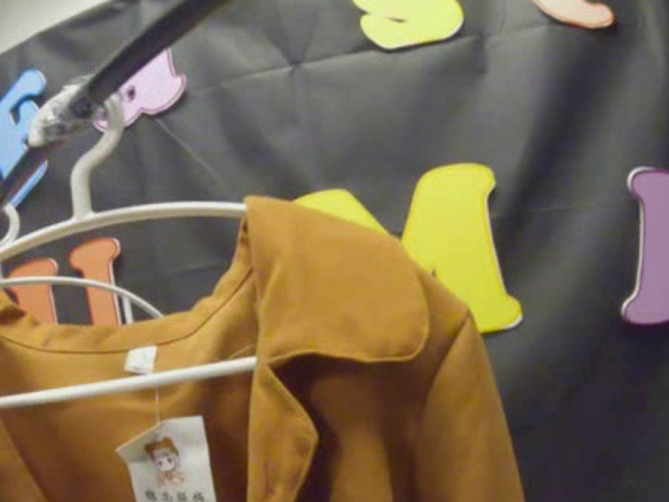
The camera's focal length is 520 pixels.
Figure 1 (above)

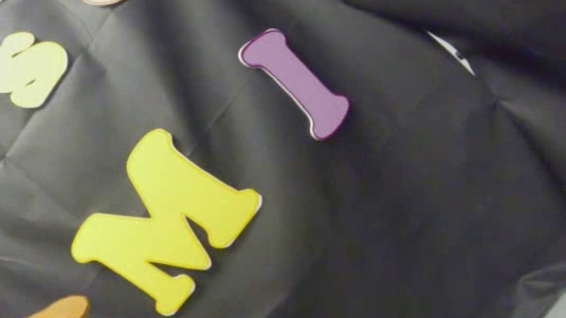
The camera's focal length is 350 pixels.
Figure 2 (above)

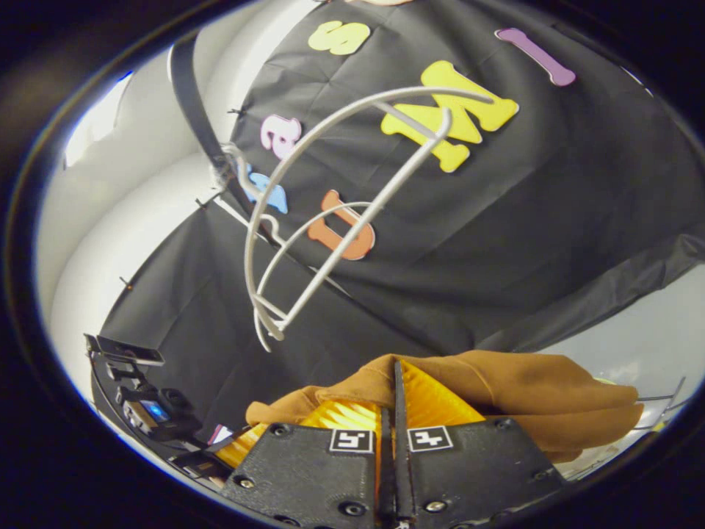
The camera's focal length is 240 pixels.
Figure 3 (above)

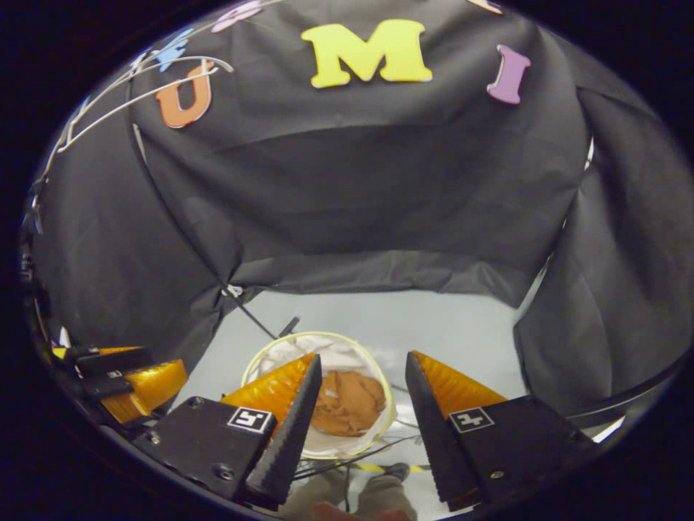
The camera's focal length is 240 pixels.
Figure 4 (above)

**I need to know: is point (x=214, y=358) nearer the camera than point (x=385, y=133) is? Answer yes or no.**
no

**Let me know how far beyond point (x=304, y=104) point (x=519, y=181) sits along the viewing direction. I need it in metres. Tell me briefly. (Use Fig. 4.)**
About 0.16 metres.

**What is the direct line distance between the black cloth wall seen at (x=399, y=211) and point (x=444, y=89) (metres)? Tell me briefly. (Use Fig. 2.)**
About 0.42 metres, straight-line.

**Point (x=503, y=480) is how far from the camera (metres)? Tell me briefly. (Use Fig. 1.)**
Approximately 0.21 metres.

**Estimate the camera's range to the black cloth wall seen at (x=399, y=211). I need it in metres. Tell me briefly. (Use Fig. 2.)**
Roughly 0.78 metres.

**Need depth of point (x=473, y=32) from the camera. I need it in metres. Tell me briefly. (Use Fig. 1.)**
It's 0.82 metres away.

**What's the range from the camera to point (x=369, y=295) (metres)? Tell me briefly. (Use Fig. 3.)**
0.99 metres or so.

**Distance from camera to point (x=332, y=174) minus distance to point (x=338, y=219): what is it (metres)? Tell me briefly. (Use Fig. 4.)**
Approximately -0.15 metres.

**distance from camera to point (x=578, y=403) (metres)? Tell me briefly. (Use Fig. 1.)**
It's roughly 0.75 metres from the lens.

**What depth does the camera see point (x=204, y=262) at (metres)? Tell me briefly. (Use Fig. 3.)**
The camera is 1.06 metres from point (x=204, y=262).

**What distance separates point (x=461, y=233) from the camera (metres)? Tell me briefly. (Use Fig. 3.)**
Looks like 0.70 metres.

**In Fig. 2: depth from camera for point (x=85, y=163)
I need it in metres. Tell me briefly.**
0.61 metres, roughly.

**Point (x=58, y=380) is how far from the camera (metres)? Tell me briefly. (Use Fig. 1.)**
Its depth is about 0.24 metres.

